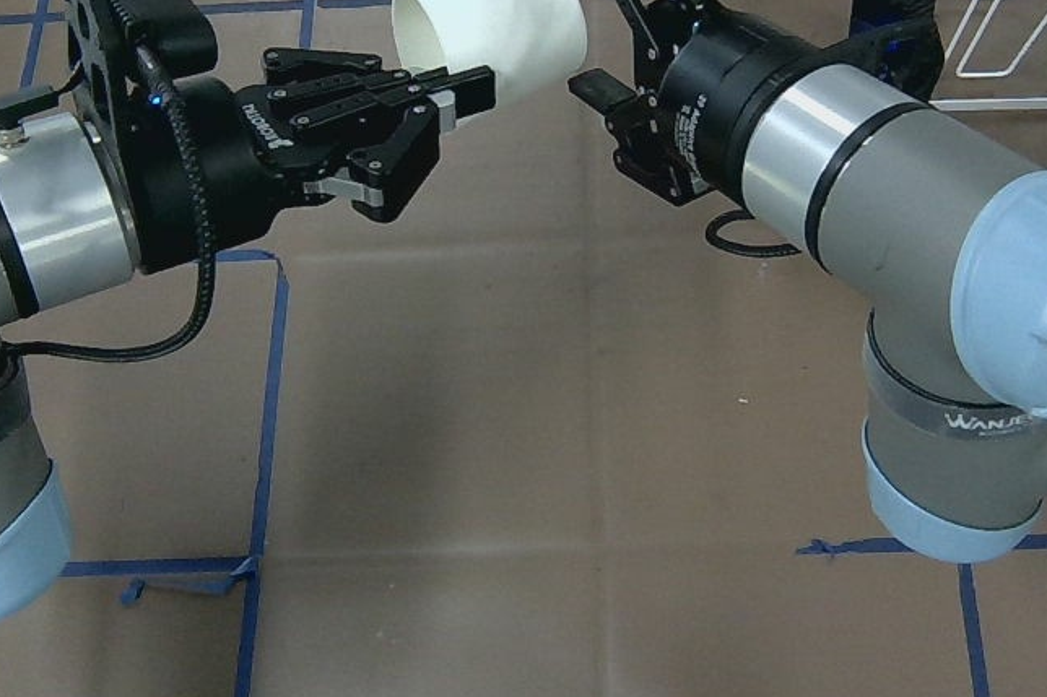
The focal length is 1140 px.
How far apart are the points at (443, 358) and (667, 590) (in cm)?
23.6
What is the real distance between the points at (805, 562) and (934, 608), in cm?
8.8
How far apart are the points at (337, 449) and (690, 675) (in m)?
0.29
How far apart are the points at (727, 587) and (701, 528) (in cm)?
4.2
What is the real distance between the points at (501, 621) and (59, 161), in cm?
46.2
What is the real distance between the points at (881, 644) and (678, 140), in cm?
42.8
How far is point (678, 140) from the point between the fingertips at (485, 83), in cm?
11.6
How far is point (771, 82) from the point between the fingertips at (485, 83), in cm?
15.6
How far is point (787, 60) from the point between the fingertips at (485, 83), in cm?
16.2
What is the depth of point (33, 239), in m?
0.43
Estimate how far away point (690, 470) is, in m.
0.81
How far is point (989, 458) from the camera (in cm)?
44.4
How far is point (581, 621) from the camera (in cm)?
76.9
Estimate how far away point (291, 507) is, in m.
0.81
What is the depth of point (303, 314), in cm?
87.2
